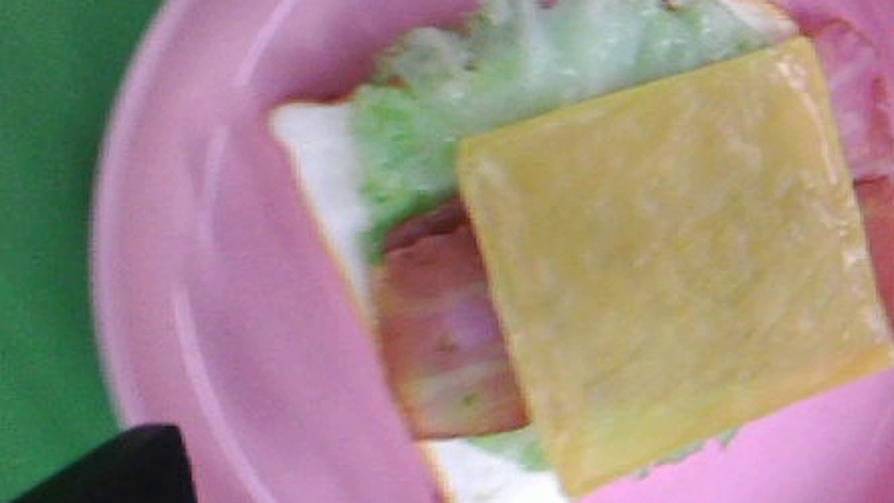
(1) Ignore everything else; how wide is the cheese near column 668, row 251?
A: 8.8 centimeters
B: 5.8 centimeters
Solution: A
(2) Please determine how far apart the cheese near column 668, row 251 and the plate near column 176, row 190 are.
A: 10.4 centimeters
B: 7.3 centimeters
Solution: A
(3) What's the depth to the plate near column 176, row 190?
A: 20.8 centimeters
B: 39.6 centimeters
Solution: A
